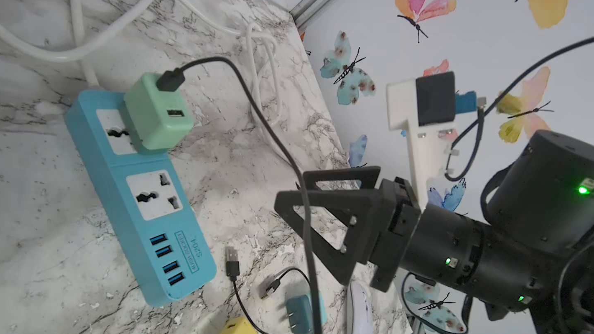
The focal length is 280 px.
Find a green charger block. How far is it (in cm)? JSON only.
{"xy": [160, 115], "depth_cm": 19.3}
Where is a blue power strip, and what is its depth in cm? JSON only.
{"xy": [136, 181], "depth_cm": 21.0}
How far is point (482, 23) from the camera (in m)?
0.507
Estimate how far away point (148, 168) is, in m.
0.220
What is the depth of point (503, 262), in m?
0.182
